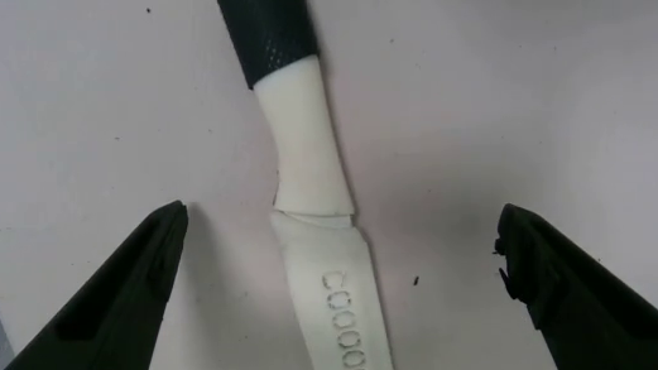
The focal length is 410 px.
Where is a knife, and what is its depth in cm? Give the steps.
Pixel: (323, 246)
Endpoints: (276, 231), (353, 212)
Size in the image = sqrt((353 - 276)^2 + (231 - 212)^2) = 79 px
Actual size: about 2.4 cm
Distance from the camera = focal length * actual size / size in the image = 410 * 2.4 / 79 = 12.5 cm
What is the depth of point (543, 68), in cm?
11.1
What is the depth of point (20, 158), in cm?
12.9
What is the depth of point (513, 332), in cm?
13.5
